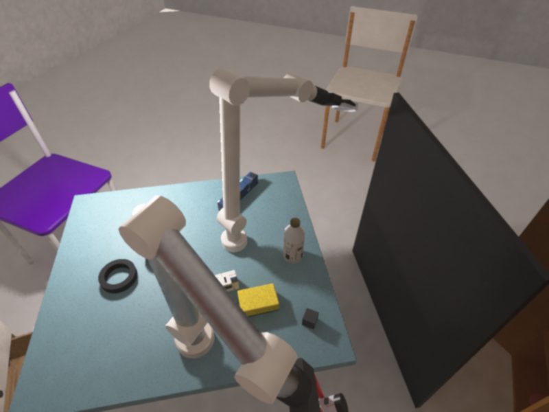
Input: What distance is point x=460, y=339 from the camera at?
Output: Looks like 108.0 centimeters.
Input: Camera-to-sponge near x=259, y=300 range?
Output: 102.1 centimeters, roughly.
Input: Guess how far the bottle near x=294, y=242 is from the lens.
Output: Close to 107.4 centimeters.
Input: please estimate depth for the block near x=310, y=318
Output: It's about 98.4 centimeters away.
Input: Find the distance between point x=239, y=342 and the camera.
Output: 59.5 centimeters or so.
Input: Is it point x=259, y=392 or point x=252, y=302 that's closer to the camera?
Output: point x=259, y=392
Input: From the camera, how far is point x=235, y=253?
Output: Estimated at 118.4 centimeters.
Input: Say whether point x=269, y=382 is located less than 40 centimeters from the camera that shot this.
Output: no
